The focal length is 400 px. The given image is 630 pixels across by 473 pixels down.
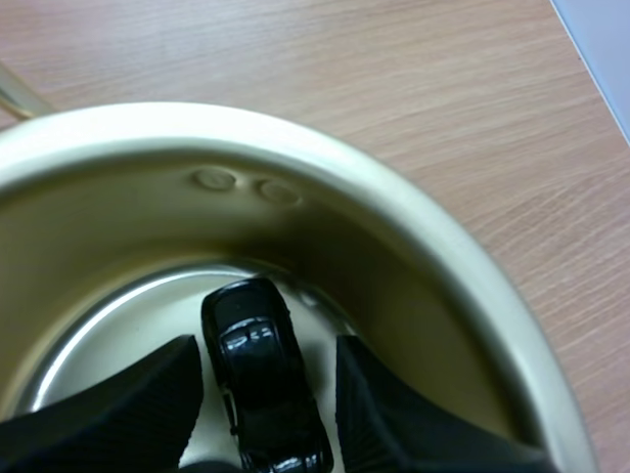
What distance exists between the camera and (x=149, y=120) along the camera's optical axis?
84 mm

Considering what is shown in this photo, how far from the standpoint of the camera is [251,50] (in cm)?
16.9

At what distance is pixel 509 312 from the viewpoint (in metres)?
0.081

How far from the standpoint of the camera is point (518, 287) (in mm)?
155

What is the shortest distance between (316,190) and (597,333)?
0.136 meters

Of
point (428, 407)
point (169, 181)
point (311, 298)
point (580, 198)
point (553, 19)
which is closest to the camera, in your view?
point (428, 407)

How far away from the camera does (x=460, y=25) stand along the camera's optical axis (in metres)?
0.183

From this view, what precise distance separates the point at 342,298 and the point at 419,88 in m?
0.100

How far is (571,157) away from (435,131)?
0.200ft

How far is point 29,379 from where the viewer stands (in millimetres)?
123

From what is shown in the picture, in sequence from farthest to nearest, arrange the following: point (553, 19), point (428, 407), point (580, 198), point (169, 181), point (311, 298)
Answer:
point (553, 19), point (580, 198), point (311, 298), point (169, 181), point (428, 407)

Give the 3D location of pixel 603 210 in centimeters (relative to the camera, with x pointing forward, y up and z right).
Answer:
(16.6, 1.1, 12.2)

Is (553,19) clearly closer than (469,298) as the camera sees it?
No

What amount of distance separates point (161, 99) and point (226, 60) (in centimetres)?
3.2

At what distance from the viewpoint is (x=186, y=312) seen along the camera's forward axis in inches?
5.40

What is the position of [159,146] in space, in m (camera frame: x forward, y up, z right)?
(0.085, 0.019, -0.033)

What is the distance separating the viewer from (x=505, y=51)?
18.1 centimetres

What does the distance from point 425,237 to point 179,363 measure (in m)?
0.067

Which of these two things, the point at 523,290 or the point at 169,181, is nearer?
the point at 169,181

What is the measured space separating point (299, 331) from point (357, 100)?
0.098 metres

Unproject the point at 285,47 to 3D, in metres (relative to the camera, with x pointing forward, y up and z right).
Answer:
(0.171, 0.081, -0.013)

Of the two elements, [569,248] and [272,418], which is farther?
[569,248]

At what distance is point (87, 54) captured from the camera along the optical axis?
0.161 meters
